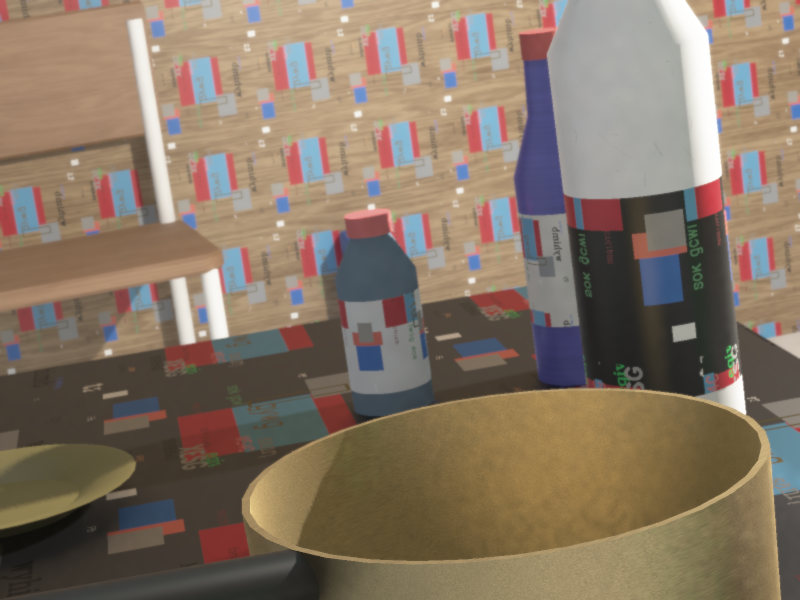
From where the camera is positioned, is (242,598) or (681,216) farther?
(681,216)

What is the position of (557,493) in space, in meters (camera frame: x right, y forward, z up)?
(0.068, 0.804, -0.084)

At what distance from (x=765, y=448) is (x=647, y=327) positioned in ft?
1.094

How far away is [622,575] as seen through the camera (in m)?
0.615

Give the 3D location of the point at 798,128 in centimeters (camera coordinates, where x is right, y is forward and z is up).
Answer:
(79.0, 368.3, 34.0)

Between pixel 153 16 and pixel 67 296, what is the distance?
653 millimetres

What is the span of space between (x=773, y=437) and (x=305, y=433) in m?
0.308

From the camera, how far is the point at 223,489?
110.9 cm

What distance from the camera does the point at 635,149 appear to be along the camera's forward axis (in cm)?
99.1

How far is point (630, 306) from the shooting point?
1.013m

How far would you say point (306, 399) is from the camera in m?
1.284

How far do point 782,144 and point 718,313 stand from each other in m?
2.738

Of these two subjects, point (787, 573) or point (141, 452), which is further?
point (141, 452)

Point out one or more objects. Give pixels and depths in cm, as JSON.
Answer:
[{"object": "bottle", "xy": [382, 319], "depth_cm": 120.2}]

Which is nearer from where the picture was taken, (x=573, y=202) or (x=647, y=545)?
(x=647, y=545)

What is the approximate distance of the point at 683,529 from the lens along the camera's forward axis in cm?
62.4

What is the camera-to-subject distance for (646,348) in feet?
3.332

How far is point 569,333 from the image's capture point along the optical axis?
121.8 cm
